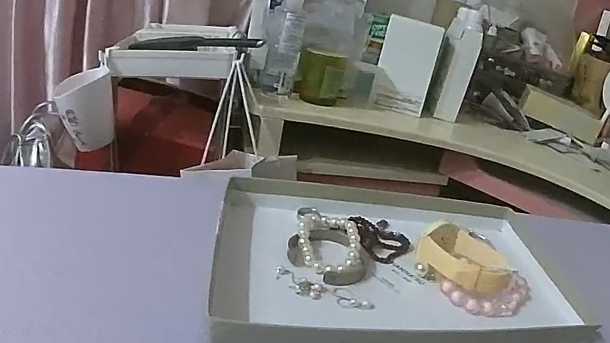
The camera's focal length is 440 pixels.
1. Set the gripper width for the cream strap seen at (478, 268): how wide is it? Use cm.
8.2
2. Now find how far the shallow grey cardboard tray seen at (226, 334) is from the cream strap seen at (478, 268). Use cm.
19.4
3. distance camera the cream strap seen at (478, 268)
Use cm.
33.6
